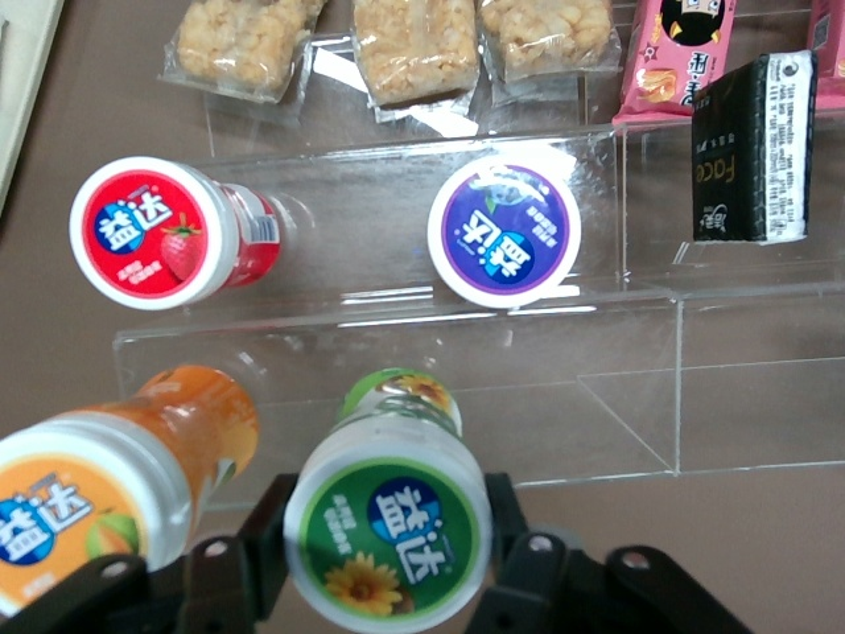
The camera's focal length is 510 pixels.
Whats the length of the black packet

7.1 centimetres

Judging by the image, how wide do you think the black packet is?

5.0 centimetres

